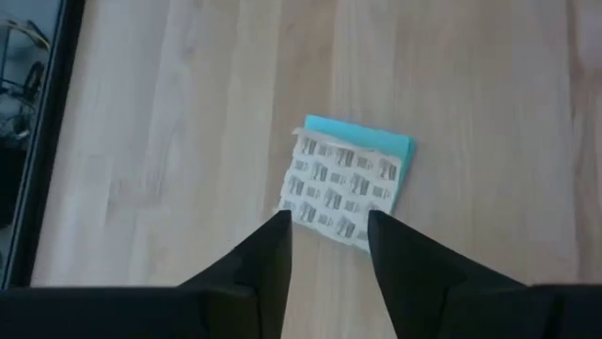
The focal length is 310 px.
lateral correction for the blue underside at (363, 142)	right 2.7 cm
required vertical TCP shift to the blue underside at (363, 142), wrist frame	up 0.7 cm
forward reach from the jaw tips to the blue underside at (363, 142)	9.0 cm
